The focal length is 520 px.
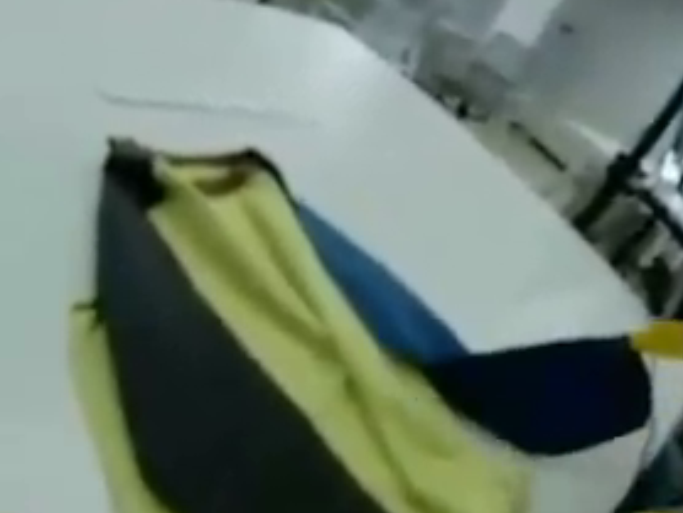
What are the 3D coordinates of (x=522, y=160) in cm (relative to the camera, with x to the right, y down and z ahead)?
(158.5, -86.3, 436.3)

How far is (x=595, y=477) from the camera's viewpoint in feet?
1.256

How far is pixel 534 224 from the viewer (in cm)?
77.5

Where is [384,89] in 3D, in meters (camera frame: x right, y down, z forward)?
(0.084, -0.325, 0.977)

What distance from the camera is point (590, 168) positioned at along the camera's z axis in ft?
7.445

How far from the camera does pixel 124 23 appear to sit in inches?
27.61

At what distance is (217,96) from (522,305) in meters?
0.435

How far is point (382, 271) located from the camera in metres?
0.447

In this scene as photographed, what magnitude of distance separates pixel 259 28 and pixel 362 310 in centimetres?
78.1

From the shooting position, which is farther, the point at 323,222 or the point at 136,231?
the point at 323,222

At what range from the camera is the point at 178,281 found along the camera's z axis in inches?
13.10

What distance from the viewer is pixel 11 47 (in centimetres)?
50.7

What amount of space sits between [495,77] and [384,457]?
11.933 ft

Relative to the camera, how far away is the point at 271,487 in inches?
9.84

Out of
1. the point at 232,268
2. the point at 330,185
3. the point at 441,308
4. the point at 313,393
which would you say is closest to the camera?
the point at 313,393

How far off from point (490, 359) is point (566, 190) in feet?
7.642

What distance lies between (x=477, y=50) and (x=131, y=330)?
12.574 ft

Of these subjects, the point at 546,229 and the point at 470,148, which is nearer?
the point at 546,229

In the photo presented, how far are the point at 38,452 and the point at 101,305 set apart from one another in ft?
0.326

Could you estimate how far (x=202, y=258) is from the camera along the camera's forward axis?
368 millimetres

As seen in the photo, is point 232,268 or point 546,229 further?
point 546,229

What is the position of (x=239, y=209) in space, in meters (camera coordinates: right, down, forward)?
(-0.086, -0.040, 0.438)

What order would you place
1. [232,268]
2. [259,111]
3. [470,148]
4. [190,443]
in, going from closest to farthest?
[190,443]
[232,268]
[259,111]
[470,148]
